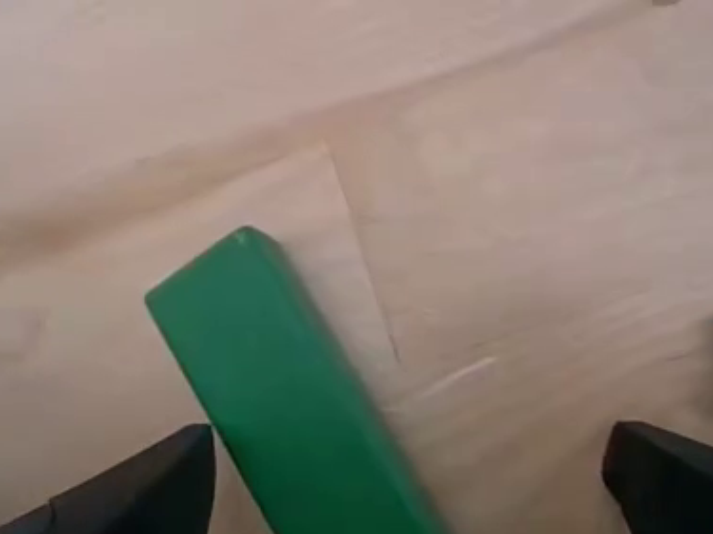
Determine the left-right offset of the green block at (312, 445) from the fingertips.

left: 1.7 centimeters

